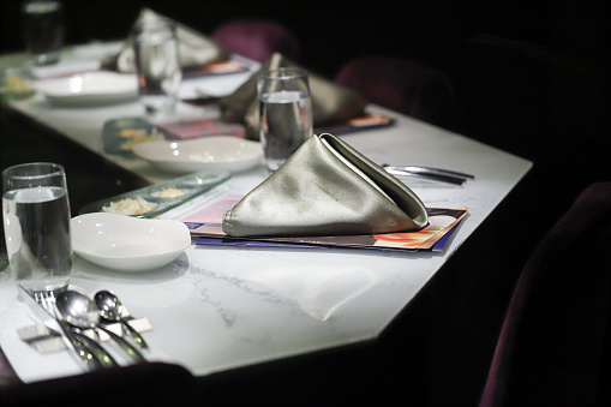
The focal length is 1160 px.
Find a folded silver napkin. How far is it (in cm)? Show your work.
Position in the image: (325, 196)
Endpoints: (225, 213), (414, 193)
Size in the image = √((414 - 225)² + (213 - 193)²) = 190 px
Actual size ≈ 21.8 cm
Distance from the camera = focal length × actual size / size in the image = 1160 × 21.8 / 190 = 133.1 cm
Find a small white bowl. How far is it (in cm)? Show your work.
Position in the image: (127, 240)
Endpoints: (72, 237), (190, 244)
Size in the image = √((190 - 72)² + (244 - 237)²) = 118 px
Actual size ≈ 13.2 cm
Distance from the camera = focal length × actual size / size in the image = 1160 × 13.2 / 118 = 129.8 cm
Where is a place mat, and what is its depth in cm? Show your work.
Position in the image: (377, 241)
Endpoints: (180, 220), (449, 237)
Size in the image = √((449 - 180)² + (237 - 220)²) = 270 px
Actual size ≈ 30.8 cm
Distance from the camera = focal length × actual size / size in the image = 1160 × 30.8 / 270 = 132.3 cm
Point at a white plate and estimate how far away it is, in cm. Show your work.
Position in the image: (202, 154)
Endpoints: (136, 154), (262, 154)
Size in the image = 262 - 136 = 126 px
Actual size ≈ 17.6 cm
Distance from the camera = focal length × actual size / size in the image = 1160 × 17.6 / 126 = 162.0 cm
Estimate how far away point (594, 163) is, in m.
1.962
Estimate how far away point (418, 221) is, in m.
1.324
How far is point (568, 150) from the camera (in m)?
2.006
